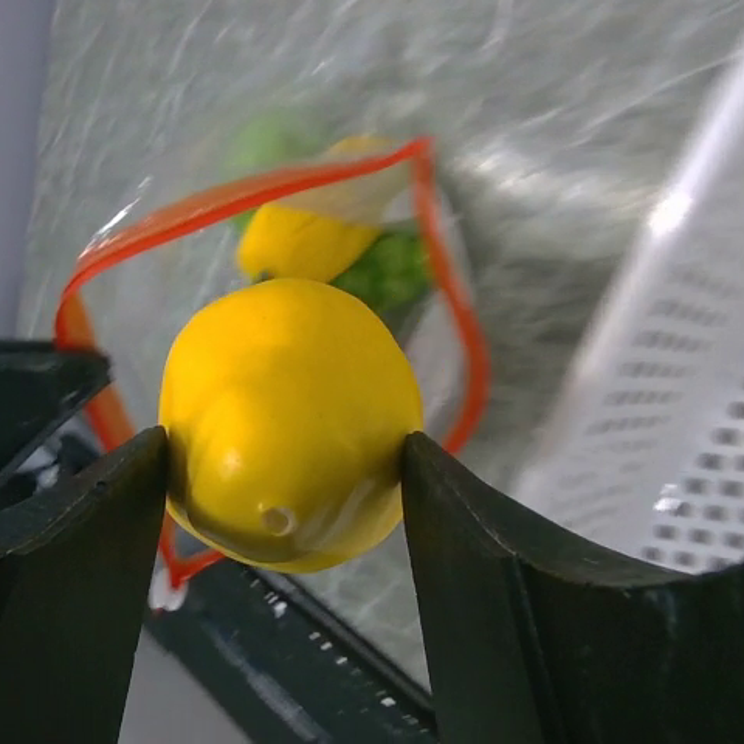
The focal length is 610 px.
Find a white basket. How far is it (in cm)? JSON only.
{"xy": [659, 458], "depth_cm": 24.7}
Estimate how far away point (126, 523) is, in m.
0.110
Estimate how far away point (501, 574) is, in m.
0.069
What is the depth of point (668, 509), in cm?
25.4
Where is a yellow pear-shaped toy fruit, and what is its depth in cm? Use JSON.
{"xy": [290, 399], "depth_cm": 12.8}
